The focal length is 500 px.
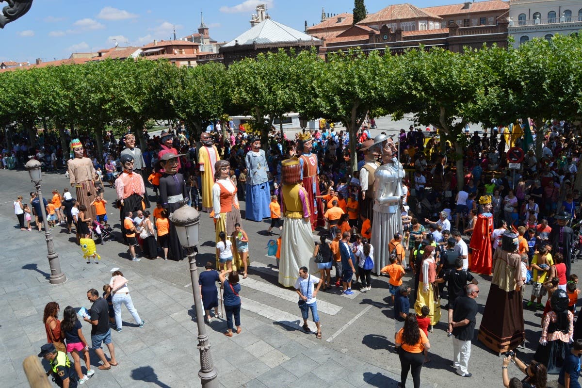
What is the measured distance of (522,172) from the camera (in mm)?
17094

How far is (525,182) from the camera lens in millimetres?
15258

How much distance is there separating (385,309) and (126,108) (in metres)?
19.4

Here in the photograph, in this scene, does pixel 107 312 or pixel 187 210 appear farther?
pixel 107 312

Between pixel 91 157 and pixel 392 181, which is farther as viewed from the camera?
pixel 91 157

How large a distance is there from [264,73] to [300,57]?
1.91 meters

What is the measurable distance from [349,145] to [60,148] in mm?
21206

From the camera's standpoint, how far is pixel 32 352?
9.23 m

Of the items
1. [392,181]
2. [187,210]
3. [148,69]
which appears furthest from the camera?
[148,69]

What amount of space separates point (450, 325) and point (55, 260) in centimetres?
943

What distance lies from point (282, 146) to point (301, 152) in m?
9.19

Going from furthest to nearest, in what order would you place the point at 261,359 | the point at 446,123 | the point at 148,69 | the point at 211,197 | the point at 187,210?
the point at 148,69
the point at 446,123
the point at 211,197
the point at 261,359
the point at 187,210

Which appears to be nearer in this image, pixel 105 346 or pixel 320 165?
pixel 105 346

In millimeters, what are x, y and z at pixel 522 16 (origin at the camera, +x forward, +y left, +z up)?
(64625, -29777, 22855)

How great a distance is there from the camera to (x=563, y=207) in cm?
1360

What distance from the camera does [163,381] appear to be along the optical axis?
26.7ft

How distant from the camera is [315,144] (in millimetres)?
25438

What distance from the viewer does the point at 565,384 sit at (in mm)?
7090

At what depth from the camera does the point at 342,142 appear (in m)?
24.9

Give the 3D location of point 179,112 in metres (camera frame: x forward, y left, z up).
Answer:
(23.50, 5.20, 3.82)

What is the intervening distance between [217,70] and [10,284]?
51.1 feet

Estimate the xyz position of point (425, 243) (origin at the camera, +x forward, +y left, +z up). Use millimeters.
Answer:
(10211, -2734, -1000)

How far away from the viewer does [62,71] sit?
31859 mm
